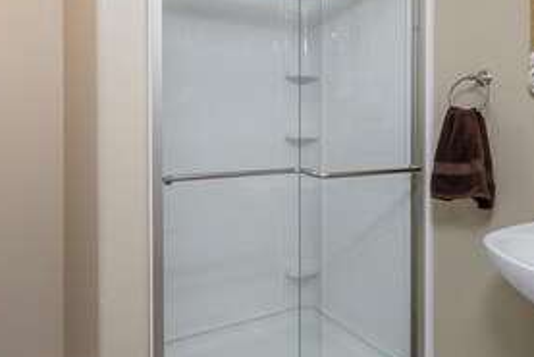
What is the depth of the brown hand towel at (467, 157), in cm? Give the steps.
Opposite edges: (477, 108), (477, 207)
Actual span: about 36.4 cm
Span in the image = 207 - 108 = 99 px
Focal length: about 450 px
Distance = focal length * actual span / span in the image = 450 * 36.4 / 99 = 165.5 cm
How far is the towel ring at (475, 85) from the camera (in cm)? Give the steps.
Opposite edges: (447, 92), (490, 92)
Actual span: about 16.2 cm
Span in the image = 490 - 447 = 43 px
Distance = focal length * actual span / span in the image = 450 * 16.2 / 43 = 169.5 cm
